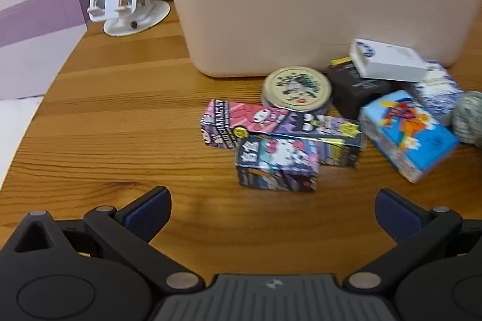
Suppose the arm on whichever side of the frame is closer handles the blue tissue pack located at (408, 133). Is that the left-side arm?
No.

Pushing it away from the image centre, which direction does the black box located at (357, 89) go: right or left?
Right.

